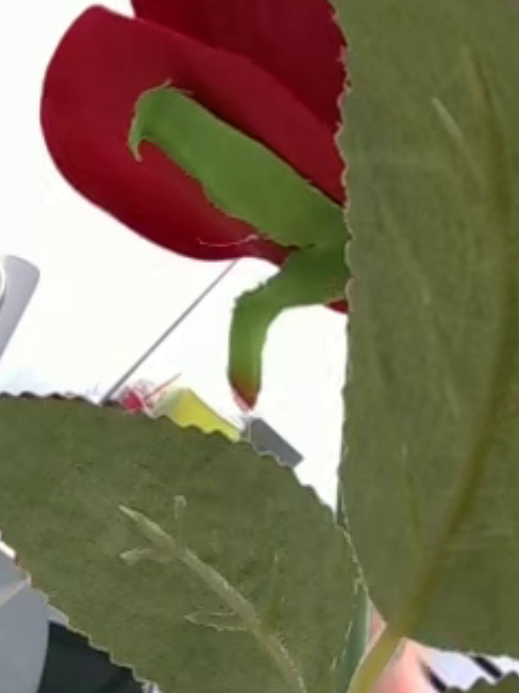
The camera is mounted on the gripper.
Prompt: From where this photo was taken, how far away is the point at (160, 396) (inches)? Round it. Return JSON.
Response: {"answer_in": 101}

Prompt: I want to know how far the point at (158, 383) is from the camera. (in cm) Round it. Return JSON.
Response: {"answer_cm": 254}

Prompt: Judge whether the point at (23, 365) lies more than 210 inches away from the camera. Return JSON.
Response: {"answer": false}

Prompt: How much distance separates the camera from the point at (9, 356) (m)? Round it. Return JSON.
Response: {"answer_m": 2.19}

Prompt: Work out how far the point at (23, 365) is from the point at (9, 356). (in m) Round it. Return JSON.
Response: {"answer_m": 0.05}

